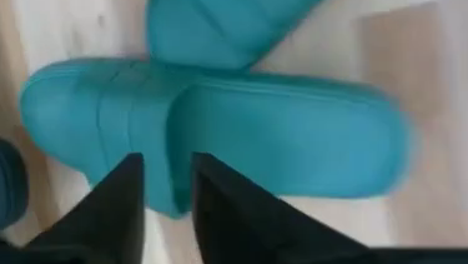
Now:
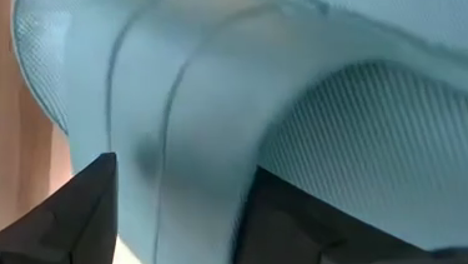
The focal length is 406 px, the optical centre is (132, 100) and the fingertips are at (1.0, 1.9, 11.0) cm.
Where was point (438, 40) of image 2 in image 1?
[210, 66]
